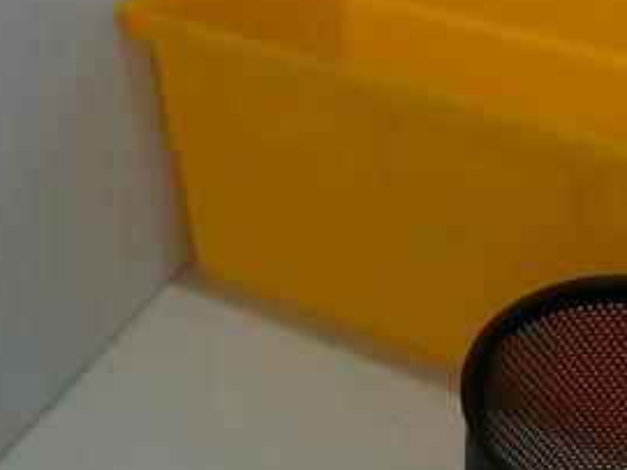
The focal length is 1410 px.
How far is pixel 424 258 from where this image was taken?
45.4 cm

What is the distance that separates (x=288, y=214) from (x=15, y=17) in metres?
0.118

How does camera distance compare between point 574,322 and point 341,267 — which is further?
point 341,267

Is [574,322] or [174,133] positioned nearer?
[574,322]

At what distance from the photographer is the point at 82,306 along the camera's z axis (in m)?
0.482

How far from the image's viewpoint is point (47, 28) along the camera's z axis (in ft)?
1.388

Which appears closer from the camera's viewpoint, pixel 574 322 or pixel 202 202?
pixel 574 322

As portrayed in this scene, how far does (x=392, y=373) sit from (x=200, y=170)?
0.097m

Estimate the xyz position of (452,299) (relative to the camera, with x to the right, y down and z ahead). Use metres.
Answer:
(0.045, 0.021, 0.460)

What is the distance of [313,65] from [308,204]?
63 mm

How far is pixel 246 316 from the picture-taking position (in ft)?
1.687

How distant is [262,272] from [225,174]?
0.043 m

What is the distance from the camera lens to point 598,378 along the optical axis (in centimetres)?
37.9

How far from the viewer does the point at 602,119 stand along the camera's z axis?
0.532 meters

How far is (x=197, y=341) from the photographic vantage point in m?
0.505

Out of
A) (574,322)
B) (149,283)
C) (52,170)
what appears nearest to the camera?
(574,322)

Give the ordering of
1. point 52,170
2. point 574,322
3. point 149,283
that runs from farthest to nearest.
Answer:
point 149,283 > point 52,170 > point 574,322

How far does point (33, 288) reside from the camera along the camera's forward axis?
455mm

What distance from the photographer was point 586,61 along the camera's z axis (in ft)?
1.720

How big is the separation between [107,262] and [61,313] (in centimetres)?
2.8

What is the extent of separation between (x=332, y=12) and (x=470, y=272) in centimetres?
15.5

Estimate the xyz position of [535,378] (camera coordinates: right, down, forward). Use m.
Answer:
(0.059, 0.038, 0.375)

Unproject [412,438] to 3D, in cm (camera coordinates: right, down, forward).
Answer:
(3.3, 6.7, 46.4)
